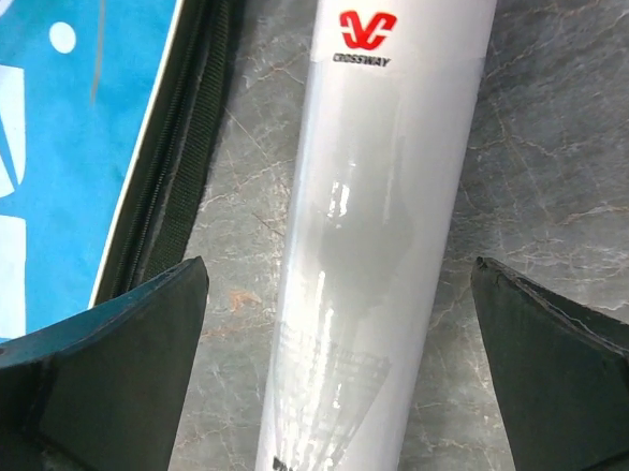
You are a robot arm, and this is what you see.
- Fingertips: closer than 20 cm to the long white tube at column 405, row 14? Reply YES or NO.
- YES
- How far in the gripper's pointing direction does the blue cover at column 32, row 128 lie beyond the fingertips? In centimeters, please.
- Looking down the gripper's axis, the fingertips are behind the blue cover at column 32, row 128 by 12.3 cm.
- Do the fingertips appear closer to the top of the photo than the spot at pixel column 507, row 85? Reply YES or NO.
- NO.
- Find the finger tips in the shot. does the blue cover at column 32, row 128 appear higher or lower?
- The blue cover at column 32, row 128 is higher in the shot.
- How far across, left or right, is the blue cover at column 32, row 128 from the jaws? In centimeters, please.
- Lining my fingers up with the blue cover at column 32, row 128 takes a sideways move of 17.7 cm to the left.
